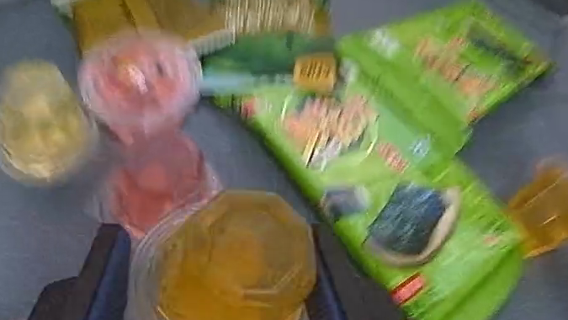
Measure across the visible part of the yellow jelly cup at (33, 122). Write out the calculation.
Physical size ≈ 4.8 cm
Edges: (3, 73), (67, 179)
Apparent size = √((67 − 3)² + (179 − 73)²) = 124 px
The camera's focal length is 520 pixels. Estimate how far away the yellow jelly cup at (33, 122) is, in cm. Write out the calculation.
Distance from the camera = focal length × physical size / apparent size = 520 × 4.8 / 124 = 20.1 cm
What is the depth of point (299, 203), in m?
0.202
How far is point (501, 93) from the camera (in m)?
0.233
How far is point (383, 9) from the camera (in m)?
0.302
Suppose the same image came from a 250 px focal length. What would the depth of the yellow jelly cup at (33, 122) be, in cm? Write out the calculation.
Distance from the camera = focal length × physical size / apparent size = 250 × 4.8 / 124 = 9.7 cm
